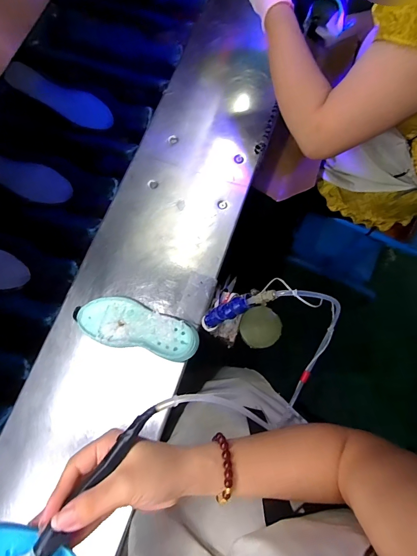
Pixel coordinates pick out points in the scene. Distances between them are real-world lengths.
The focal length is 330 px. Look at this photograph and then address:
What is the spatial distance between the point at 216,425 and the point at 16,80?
2.405 ft

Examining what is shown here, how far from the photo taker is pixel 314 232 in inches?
42.98

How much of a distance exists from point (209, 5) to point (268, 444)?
3.018 ft

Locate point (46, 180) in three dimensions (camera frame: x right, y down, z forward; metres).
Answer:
(-0.316, -0.191, 0.641)

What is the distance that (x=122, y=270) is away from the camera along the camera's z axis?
583 millimetres

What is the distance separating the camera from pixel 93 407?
1.746 ft

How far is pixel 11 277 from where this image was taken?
0.600 m

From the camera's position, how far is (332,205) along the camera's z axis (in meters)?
0.763

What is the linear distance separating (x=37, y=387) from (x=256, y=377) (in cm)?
38.5

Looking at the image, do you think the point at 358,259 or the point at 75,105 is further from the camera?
the point at 358,259

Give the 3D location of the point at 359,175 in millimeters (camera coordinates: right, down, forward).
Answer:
(297, -203, 648)

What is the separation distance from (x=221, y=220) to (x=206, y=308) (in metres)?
0.171

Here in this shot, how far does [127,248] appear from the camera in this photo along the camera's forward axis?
59.3 cm

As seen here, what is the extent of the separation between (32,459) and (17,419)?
2.55 inches

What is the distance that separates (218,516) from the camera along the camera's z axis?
1.298 ft

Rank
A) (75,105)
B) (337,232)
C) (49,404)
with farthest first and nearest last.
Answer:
(337,232) → (75,105) → (49,404)

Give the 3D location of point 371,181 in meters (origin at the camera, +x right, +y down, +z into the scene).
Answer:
(0.319, -0.189, 0.645)

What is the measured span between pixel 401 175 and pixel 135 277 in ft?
1.687

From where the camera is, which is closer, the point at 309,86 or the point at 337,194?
the point at 309,86

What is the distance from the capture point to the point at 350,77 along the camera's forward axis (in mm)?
425

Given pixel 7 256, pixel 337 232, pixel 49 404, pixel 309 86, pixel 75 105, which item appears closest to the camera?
pixel 309 86

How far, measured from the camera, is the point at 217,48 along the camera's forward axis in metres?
0.721
